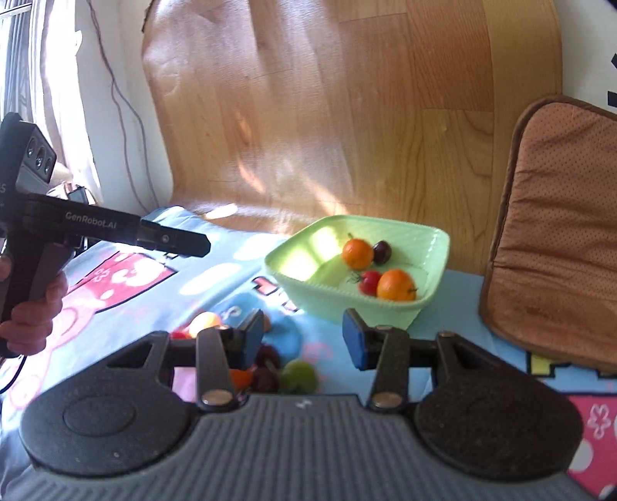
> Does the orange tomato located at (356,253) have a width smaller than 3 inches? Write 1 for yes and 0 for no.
1
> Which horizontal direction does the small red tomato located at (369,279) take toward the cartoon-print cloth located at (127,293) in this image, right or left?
left
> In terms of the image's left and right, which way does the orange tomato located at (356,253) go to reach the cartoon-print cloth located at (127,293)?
left
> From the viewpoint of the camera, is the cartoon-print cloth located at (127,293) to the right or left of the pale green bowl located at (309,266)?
left
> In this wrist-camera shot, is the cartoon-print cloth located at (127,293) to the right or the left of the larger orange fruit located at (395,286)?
left
